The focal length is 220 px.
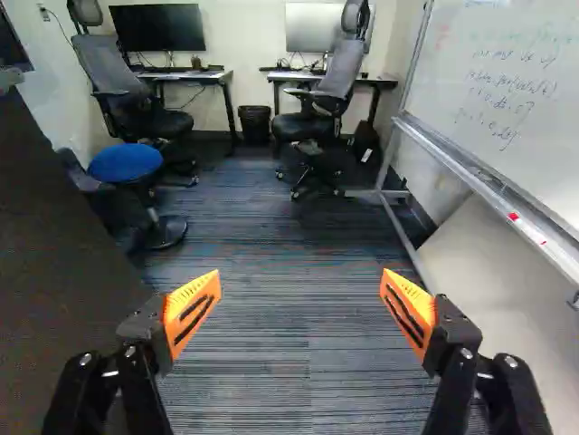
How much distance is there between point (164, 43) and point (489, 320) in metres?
3.27

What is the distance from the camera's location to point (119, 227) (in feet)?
4.88

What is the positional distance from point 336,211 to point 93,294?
1.45 metres

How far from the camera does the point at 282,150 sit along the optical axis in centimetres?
257.5

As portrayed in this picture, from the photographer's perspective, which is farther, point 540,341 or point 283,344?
point 283,344

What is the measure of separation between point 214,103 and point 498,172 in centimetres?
288.6

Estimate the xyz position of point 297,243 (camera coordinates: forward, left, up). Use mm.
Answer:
(1439, 2, -110)

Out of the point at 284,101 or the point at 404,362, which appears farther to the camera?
the point at 284,101

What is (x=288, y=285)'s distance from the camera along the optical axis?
119.1cm

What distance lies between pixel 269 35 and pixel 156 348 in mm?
2890

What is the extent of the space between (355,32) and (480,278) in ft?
5.24

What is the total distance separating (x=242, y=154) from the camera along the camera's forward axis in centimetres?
246.3

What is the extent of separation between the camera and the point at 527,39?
60.0 centimetres

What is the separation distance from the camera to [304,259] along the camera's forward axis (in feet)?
4.38

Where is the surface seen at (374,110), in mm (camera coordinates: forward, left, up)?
(2472, -883, 1343)

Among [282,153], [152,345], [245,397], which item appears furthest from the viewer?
[282,153]

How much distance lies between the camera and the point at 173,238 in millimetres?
1349

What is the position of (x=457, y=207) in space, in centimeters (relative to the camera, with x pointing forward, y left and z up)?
(127.1, -95.0, 11.7)

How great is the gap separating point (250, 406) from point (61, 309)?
0.68 metres

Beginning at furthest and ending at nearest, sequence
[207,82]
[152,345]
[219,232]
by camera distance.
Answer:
[207,82], [219,232], [152,345]

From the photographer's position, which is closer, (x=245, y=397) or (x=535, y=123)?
(x=535, y=123)

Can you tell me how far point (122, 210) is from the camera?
62.72 inches

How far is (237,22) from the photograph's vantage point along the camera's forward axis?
2104 mm
